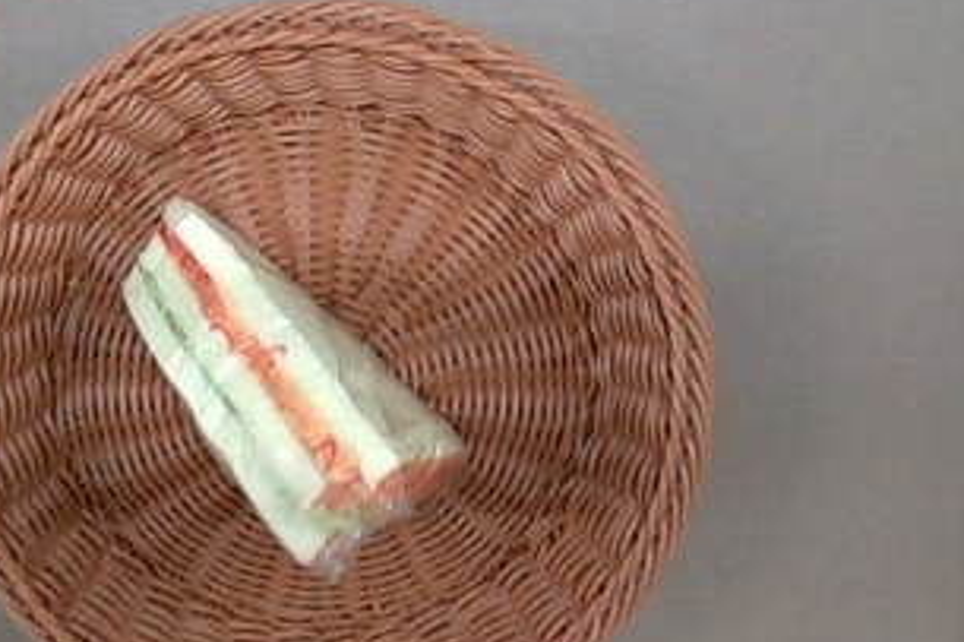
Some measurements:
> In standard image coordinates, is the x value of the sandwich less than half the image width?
yes
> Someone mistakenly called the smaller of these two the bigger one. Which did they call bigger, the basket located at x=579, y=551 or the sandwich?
the sandwich
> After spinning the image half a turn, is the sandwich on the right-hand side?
yes
